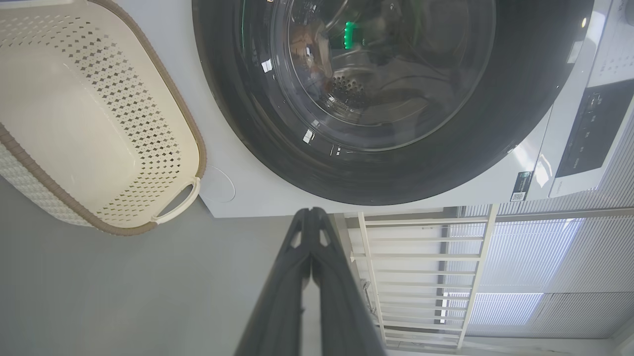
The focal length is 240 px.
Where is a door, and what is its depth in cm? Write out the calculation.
Location: (496, 124)
Endpoints: (217, 102), (552, 102)
Apparent span = 552 − 217 = 335 px
Physical span ≈ 44.7 cm
Depth = focal length × physical span / apparent span = 240 × 44.7 / 335 = 32.0 cm
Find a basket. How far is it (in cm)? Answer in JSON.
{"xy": [193, 133], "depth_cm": 41.6}
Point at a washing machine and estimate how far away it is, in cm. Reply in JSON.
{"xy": [248, 197], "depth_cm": 52.0}
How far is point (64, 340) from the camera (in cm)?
29.2
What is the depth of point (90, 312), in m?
0.330
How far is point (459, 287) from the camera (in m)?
1.602
